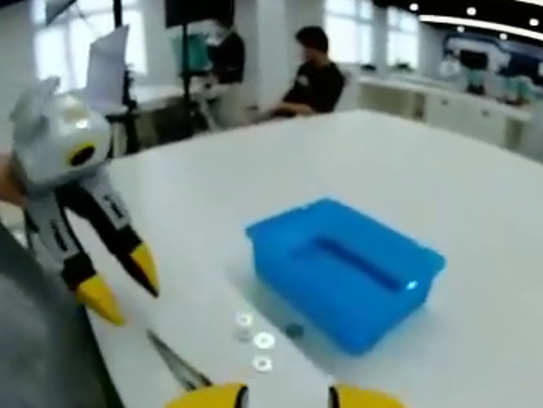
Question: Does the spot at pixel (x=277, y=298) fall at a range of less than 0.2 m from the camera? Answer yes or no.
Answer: no

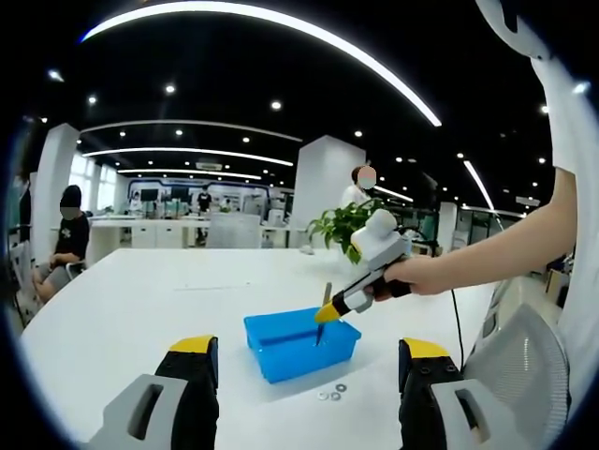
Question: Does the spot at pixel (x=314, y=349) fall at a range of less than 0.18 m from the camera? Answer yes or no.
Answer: no

